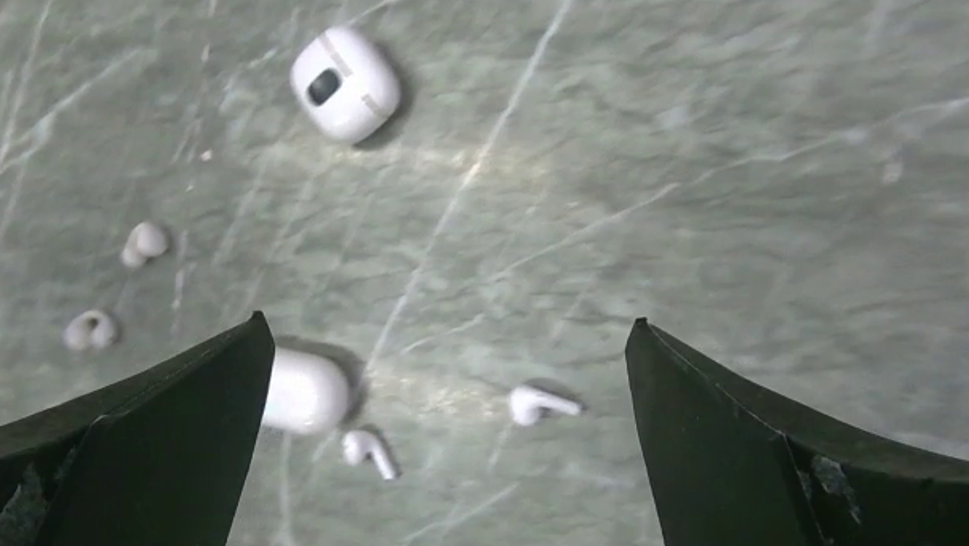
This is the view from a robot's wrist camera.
Question: How far ahead of the fingertips, in the direction they point, is the earbud at (363,444) (mm)? Reply in plain English.
Answer: Along the gripper's pointing direction, the earbud at (363,444) lies ahead of the fingertips by 45 mm.

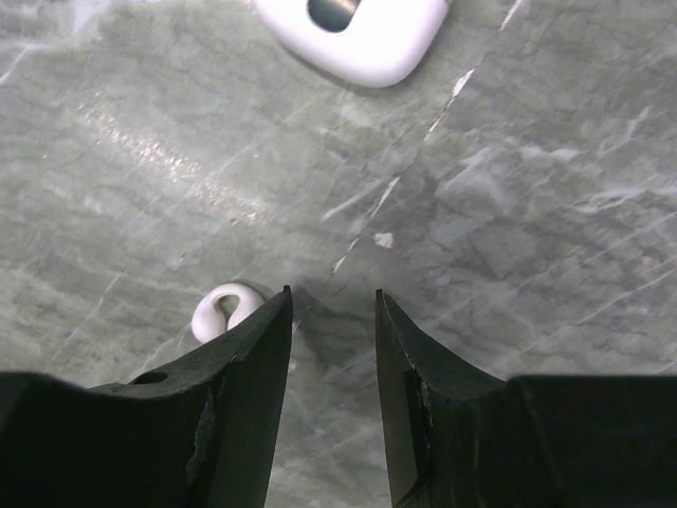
Question: How far ahead of the fingertips, in the direction they point, is the white charging case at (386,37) (mm)? Reply in plain English.
Answer: Along the gripper's pointing direction, the white charging case lies ahead of the fingertips by 33 mm.

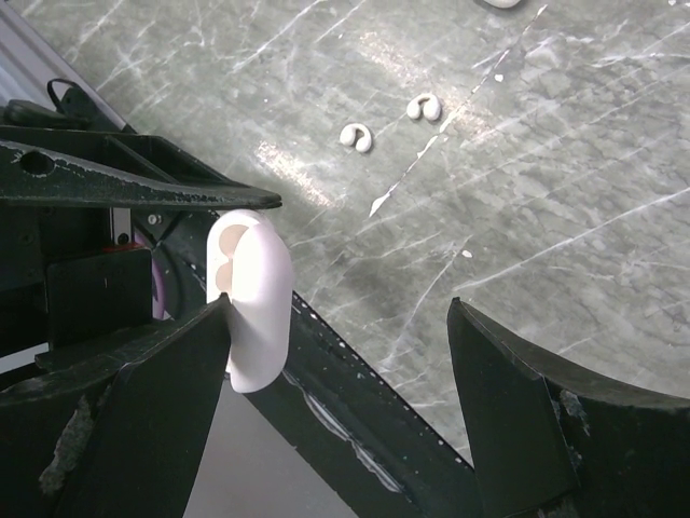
Question: How far ahead of the fingertips, in the direction they point, is the white earbud at (348,135) (mm)? Reply in plain English.
Answer: Along the gripper's pointing direction, the white earbud at (348,135) lies ahead of the fingertips by 237 mm.

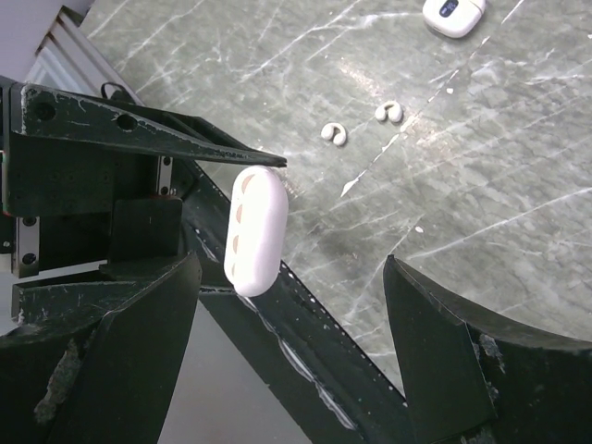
Question: How far ahead of the fingertips, in the direction they point, is the white charging case at (453,18) (mm)? Reply in plain English.
Answer: Along the gripper's pointing direction, the white charging case at (453,18) lies ahead of the fingertips by 287 mm.

